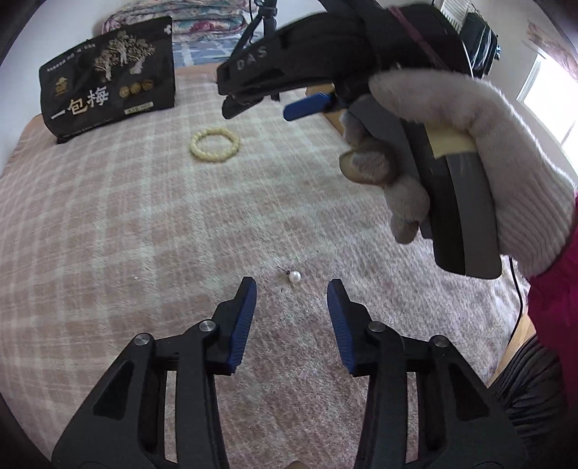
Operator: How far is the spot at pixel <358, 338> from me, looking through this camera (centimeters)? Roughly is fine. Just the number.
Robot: 7
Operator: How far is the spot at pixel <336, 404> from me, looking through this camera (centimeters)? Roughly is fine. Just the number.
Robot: 11
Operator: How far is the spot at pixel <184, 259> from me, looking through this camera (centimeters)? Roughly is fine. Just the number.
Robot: 15
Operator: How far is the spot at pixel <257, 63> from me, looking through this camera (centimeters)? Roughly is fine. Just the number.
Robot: 9
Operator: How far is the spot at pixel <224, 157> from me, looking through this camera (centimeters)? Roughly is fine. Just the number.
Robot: 21
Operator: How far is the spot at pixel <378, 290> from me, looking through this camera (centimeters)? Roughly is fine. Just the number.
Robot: 17
